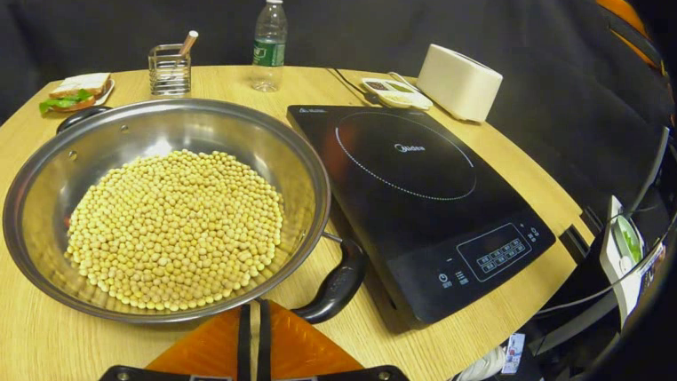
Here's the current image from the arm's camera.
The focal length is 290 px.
Do you think the plate at x=107, y=95 or the white toaster at x=458, y=81 is closer to the camera? Use a full sentence.
Answer:
The plate at x=107, y=95 and the white toaster at x=458, y=81 differ in depth, and the closer of them is the plate.
How far away from the viewer does the wide steel pot at x=229, y=130 sit? Use a full sentence.
Answer:
Measured from the camera, the wide steel pot at x=229, y=130 is 28.2 cm away.
Between the small divided dish at x=394, y=93 and the black induction cooktop at x=425, y=194, which is nearer the lens? Use a full sentence.
Answer:
When the black induction cooktop at x=425, y=194 and the small divided dish at x=394, y=93 are compared by distance to the camera, the closer is the black induction cooktop.
Has the spot at x=464, y=188 got more than 60 cm of space between it and the camera? Write 1 for yes and 0 for no.
Answer:
0
Of the spot at x=146, y=120 and the spot at x=172, y=261, which sits deeper in the scene? Use a full sentence.
Answer:
Of the spot at x=146, y=120 and the spot at x=172, y=261, the camera is farther from the spot at x=146, y=120.
Compute the depth of the spot at x=419, y=187 in camera coordinates. Use a full sentence.
Answer:
The z-distance from the camera to the spot at x=419, y=187 is 30.2 cm.
Would you say the spot at x=161, y=155 lies more than 40 cm from where the camera is? Write 1 for yes and 0 for no.
Answer:
0
